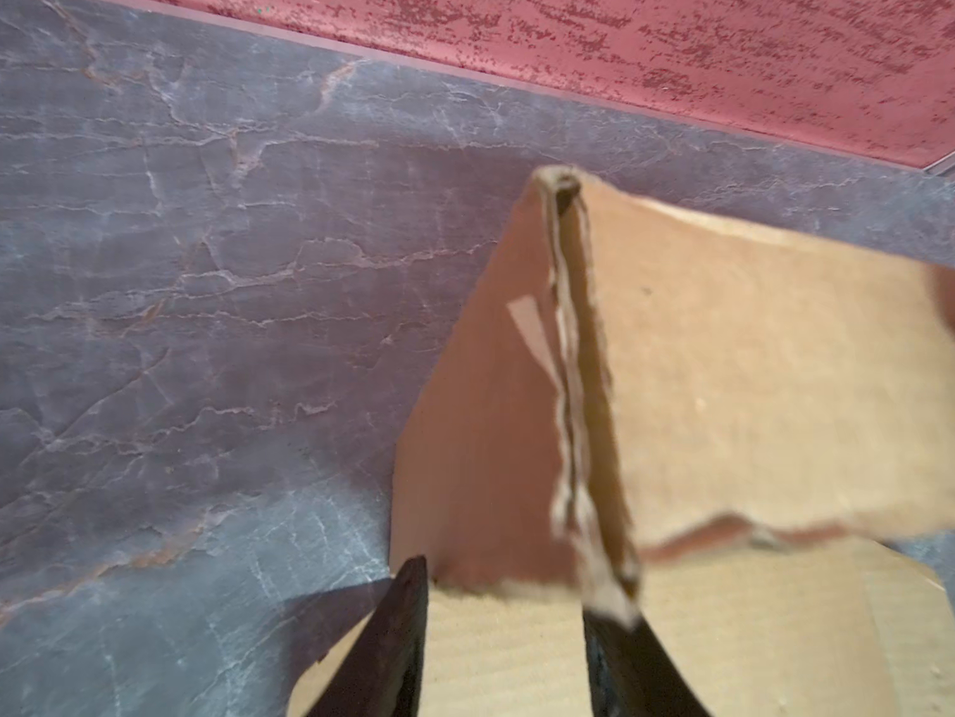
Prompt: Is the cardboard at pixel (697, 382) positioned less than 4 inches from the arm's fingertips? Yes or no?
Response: Yes

